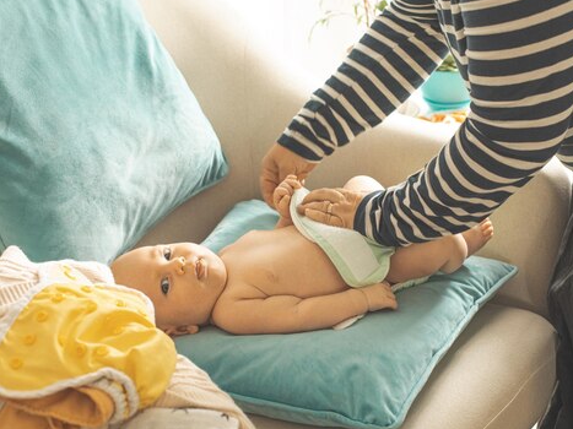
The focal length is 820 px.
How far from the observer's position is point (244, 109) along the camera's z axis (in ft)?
5.67

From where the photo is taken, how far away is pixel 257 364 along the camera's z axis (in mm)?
1206

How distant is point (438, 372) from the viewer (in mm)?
1282

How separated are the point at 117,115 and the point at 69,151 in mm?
131

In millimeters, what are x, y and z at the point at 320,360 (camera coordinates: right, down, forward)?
(50, 211, 1184)

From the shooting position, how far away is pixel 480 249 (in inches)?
58.8

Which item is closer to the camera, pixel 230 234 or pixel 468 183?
pixel 468 183

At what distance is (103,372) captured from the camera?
91cm

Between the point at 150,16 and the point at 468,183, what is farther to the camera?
the point at 150,16

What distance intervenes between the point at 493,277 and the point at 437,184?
425 mm

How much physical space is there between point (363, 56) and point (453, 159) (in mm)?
341

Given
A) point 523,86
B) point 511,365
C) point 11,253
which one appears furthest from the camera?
point 511,365

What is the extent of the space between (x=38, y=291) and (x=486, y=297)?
29.5 inches

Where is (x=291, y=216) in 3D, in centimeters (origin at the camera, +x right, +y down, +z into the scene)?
(1, 0, 141)

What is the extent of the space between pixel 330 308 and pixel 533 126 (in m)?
0.49

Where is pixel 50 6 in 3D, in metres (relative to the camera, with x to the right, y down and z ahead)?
(-0.38, -0.34, 1.36)

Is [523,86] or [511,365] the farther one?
[511,365]

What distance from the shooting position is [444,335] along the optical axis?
1.27m

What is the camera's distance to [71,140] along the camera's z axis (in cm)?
131

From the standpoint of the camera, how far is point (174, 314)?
1354mm

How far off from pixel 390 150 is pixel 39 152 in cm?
66

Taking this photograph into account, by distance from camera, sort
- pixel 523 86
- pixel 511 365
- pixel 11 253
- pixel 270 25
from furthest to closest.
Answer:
pixel 270 25 > pixel 511 365 > pixel 11 253 > pixel 523 86

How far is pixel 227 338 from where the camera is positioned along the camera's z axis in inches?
50.8
